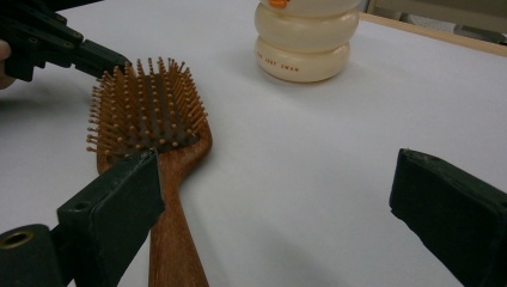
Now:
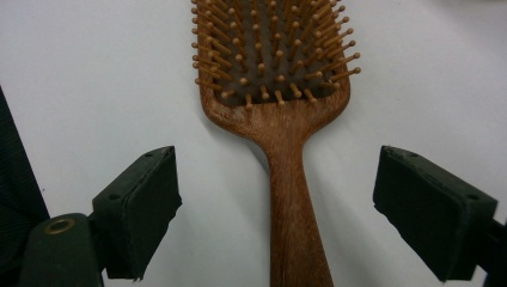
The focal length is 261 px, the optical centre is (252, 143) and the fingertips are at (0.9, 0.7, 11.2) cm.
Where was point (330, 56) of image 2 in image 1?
[195, 118]
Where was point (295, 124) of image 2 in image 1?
[169, 166]
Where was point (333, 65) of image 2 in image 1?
[196, 122]
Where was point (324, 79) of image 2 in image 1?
[190, 133]
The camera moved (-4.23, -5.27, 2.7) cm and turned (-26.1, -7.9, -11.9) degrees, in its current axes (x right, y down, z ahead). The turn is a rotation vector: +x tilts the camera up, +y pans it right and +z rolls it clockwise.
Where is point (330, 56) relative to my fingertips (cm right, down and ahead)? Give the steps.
Match in image 1: (195, 118)
Lens distortion: small
With the camera's turn undone = (195, 118) rotated by (26.1, 7.9, 11.9) degrees = (247, -25)
Disparity in x = 247 - 330 = -83 px
Pixels from centre = 247 - 252 = -5 px
Depth = (focal length × move right - pixels from centre × move ahead) / disparity = (261 × (-4.23) - (-5) × 2.7) / (-83) = (-1104.03 - (-13.5)) / (-83) = -1090.53 / (-83) = 13.1 cm
Right of the camera = (x - centre x) × depth / focal length = (330 - 252) × 13.1 / 261 = 3.9 cm
Down from the camera = (y - centre y) × depth / focal length = (56 - 143) × 13.1 / 261 = -4.4 cm
Offset = (right, down, depth) - fingertips = (3.9, -4.4, 13.1) - (0.9, 0.7, 11.2) = (3.0, -5.1, 1.9) cm
Would closing now pinch that exact spot? no
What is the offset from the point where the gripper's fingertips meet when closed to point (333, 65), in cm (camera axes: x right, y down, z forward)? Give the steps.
Match in image 1: (196, 122)
Lens distortion: small
With the camera's turn undone = (196, 122) rotated by (26.1, 7.9, 11.9) degrees = (247, -19)
Disparity in x = 247 - 333 = -86 px
Pixels from centre = 247 - 252 = -5 px
Depth = (focal length × move right - pixels from centre × move ahead) / disparity = (261 × (-4.23) - (-5) × 2.7) / (-86) = (-1104.03 - (-13.5)) / (-86) = -1090.53 / (-86) = 12.7 cm
Right of the camera = (x - centre x) × depth / focal length = (333 - 252) × 12.7 / 261 = 3.9 cm
Down from the camera = (y - centre y) × depth / focal length = (65 - 143) × 12.7 / 261 = -3.8 cm
Offset = (right, down, depth) - fingertips = (3.9, -3.8, 12.7) - (0.9, 0.7, 11.2) = (3.0, -4.5, 1.5) cm
Would closing now pinch that exact spot? no
